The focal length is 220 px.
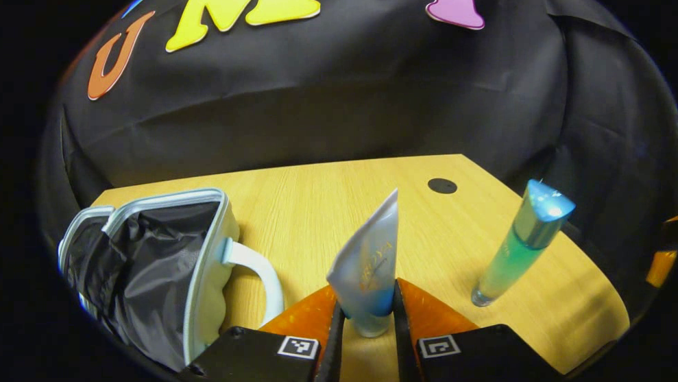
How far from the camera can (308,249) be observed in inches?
9.90

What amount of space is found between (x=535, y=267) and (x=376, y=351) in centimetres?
21.4

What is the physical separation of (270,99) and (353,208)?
0.27m

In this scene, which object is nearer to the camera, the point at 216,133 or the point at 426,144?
the point at 216,133

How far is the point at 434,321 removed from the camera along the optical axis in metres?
0.08

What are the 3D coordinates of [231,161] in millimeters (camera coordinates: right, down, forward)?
(-235, -70, 432)

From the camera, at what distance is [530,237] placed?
0.287ft

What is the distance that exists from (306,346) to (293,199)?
0.955ft

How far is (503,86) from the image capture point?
34.1 centimetres

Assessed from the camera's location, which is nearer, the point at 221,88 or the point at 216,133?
the point at 221,88

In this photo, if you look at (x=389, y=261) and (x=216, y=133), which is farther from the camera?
(x=216, y=133)

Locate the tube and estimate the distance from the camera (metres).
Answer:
(367, 267), 0.096 metres

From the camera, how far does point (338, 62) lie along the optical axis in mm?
333

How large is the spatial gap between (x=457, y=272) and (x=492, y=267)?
0.247ft

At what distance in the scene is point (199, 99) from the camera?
1.120 ft

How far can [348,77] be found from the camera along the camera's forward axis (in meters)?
0.35

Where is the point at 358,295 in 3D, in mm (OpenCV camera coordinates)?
(8, 58, 97)

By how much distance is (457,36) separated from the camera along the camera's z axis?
29.4 cm
